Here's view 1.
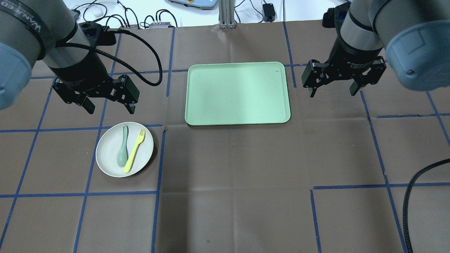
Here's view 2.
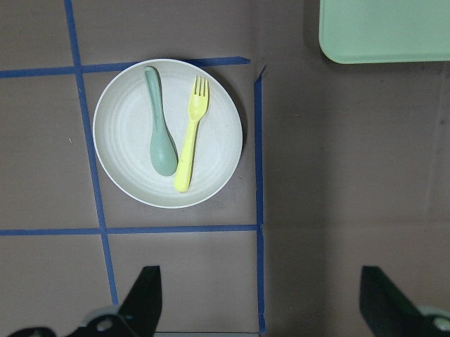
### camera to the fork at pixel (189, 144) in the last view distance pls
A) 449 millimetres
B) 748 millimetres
A

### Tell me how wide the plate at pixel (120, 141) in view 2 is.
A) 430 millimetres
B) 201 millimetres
B

